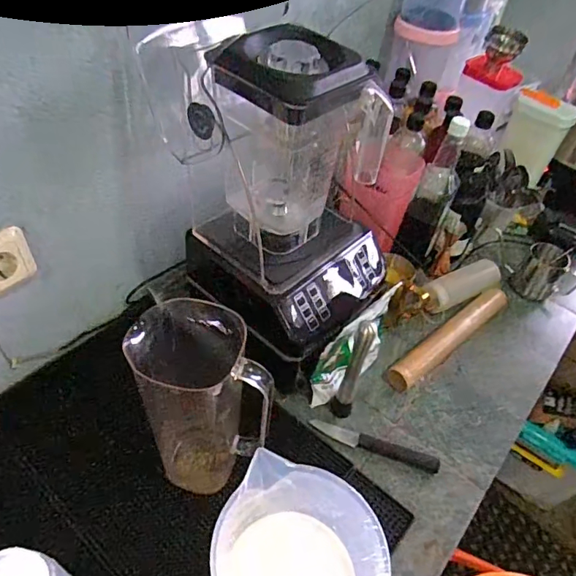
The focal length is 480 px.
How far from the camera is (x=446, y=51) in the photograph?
1.033 metres

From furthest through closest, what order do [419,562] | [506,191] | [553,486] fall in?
[553,486] > [506,191] > [419,562]

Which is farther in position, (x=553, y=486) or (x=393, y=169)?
(x=553, y=486)

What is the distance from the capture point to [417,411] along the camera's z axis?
2.471ft

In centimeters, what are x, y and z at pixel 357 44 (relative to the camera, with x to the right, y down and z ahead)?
(14.6, -50.7, 99.5)

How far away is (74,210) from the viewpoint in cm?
64.6

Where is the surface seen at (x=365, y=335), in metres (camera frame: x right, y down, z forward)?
(0.096, 0.060, 0.593)

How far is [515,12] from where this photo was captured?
151.4 centimetres

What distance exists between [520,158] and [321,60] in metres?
0.764

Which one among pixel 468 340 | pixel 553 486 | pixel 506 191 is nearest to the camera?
pixel 468 340

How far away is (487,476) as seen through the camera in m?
0.686

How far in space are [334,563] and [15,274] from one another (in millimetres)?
505

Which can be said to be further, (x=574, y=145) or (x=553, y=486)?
(x=553, y=486)

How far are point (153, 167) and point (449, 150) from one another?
1.628ft

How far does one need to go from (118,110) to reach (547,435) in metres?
1.458

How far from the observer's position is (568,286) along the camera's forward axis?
3.066 ft

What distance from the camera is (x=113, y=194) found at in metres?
0.684

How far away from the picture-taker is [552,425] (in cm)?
141.5

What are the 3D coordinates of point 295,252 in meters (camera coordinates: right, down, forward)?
(0.011, -0.051, 0.682)

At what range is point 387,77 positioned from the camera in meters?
1.092

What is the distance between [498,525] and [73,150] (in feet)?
5.726

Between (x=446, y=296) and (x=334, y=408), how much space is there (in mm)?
305
